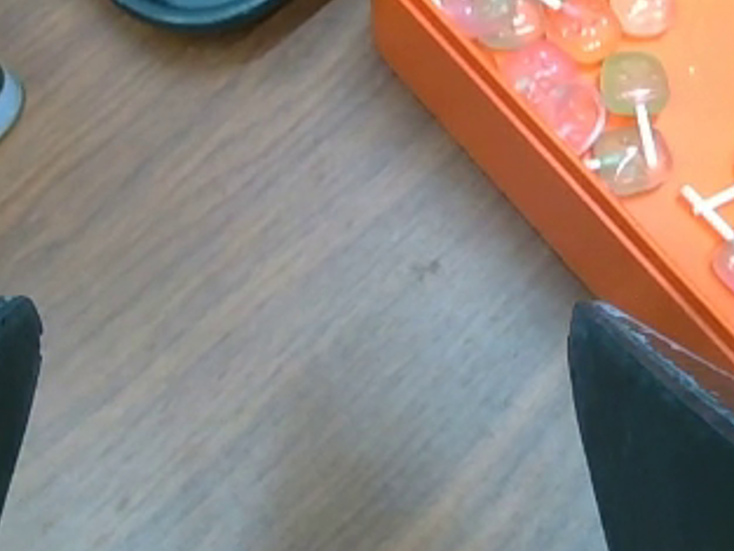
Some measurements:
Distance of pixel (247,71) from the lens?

Approx. 294 mm

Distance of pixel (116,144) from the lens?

Approx. 289 mm

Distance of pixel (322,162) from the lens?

Approx. 286 mm

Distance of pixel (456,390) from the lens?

Approx. 270 mm

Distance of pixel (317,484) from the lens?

Approx. 265 mm

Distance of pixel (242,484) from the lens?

Approx. 266 mm

